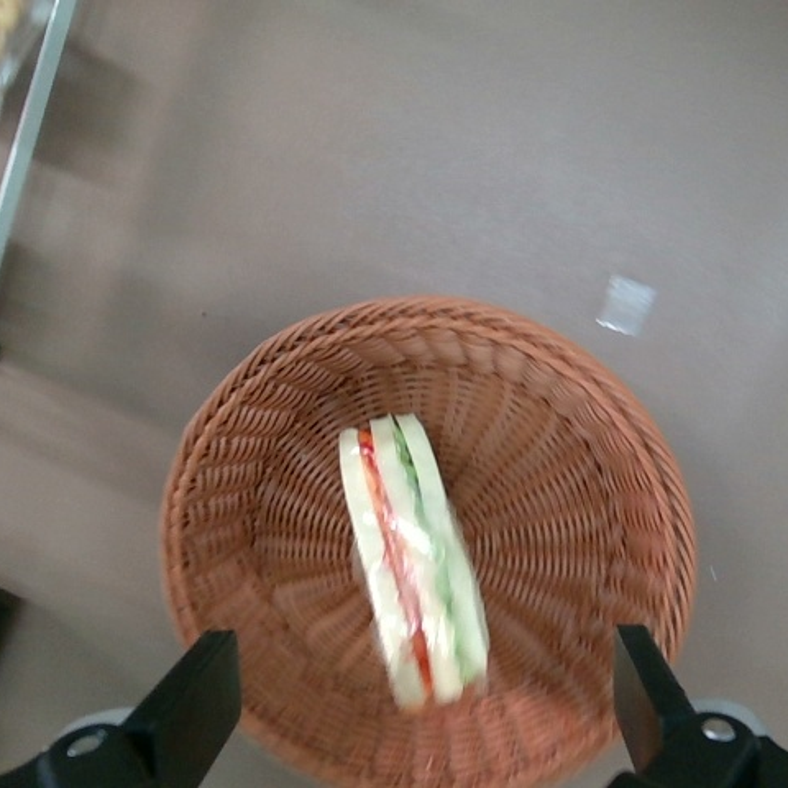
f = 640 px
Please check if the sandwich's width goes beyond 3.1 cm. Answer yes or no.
Yes

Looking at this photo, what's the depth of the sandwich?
30.8 cm

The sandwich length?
15.1 cm

